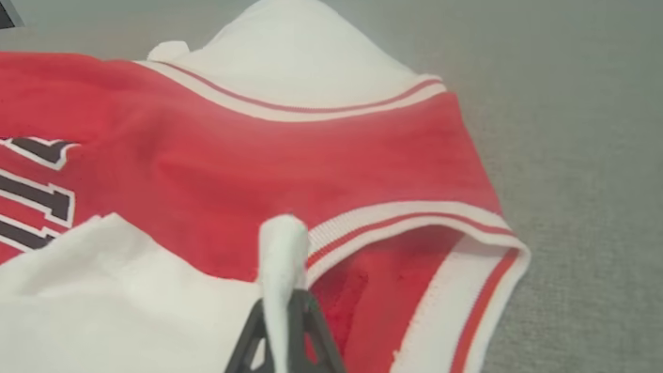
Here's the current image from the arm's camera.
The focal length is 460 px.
> How do pixel (24, 72) and pixel (363, 277) compare, which is closer to the camera?
Pixel (363, 277).
> Compare the depth of pixel (81, 116) and pixel (509, 129); which is closer to the camera?
Pixel (81, 116).
> Measured from the camera, is pixel (355, 185) farther than pixel (398, 69)?
Nope.
> What distance is pixel (469, 197) from the camera at, in inches?
5.9 inches.
> What is the true 3D distance from pixel (363, 277) to pixel (355, 185), in inches?
1.1 inches.
> how far pixel (81, 116) from pixel (398, 69)
Give it in inches.
5.0 inches.
